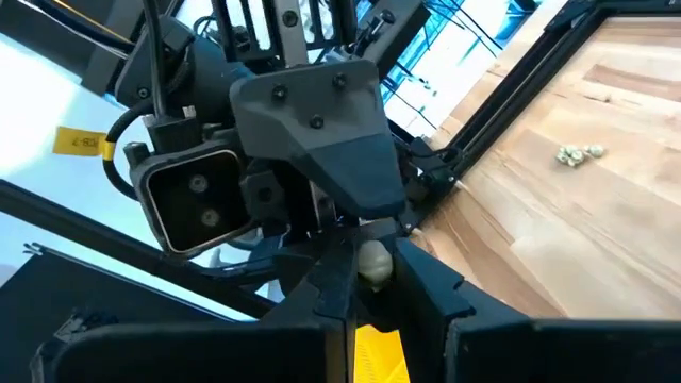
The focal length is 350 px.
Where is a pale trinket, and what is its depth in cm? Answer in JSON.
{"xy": [372, 260], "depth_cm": 9.7}
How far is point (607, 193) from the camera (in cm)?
35.6
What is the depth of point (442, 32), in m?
3.21
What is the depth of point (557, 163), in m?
0.43
